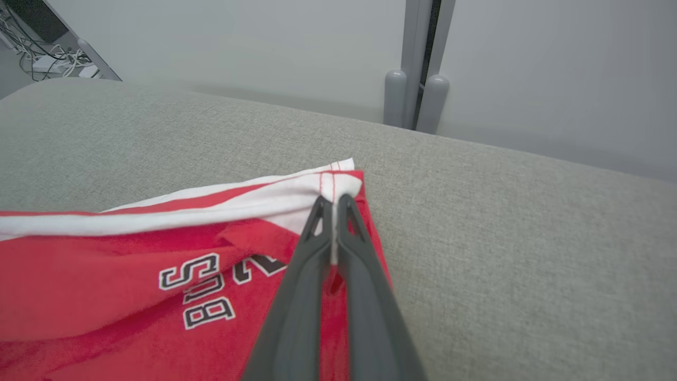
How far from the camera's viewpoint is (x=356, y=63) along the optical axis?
1.528 feet

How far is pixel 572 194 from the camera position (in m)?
0.176

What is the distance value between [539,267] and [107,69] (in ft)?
3.901

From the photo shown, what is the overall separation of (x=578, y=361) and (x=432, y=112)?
0.430m

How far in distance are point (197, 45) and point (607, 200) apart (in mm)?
734

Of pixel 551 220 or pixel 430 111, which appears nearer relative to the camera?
pixel 551 220

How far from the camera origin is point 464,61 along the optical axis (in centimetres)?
39.2

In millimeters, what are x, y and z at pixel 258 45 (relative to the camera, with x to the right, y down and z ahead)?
(-158, -285, 520)

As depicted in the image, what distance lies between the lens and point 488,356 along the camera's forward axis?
0.124 meters

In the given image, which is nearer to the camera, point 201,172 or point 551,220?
point 551,220

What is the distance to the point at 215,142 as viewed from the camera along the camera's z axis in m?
0.236

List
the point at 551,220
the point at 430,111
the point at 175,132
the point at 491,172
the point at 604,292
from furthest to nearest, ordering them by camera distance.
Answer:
the point at 430,111, the point at 175,132, the point at 491,172, the point at 551,220, the point at 604,292

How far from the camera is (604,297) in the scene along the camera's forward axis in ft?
0.441

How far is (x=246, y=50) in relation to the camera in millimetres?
543

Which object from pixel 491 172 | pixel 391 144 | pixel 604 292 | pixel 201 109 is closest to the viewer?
pixel 604 292

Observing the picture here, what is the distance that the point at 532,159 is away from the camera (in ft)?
0.665

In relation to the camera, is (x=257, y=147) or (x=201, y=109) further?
(x=201, y=109)

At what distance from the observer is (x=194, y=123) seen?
0.259 meters

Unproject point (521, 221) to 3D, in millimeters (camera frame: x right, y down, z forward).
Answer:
(119, 22, 165)

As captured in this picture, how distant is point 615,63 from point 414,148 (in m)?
0.332

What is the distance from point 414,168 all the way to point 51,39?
205.5cm

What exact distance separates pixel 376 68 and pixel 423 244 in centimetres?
38.8

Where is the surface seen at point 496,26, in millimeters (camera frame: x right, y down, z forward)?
(214, -214, 338)
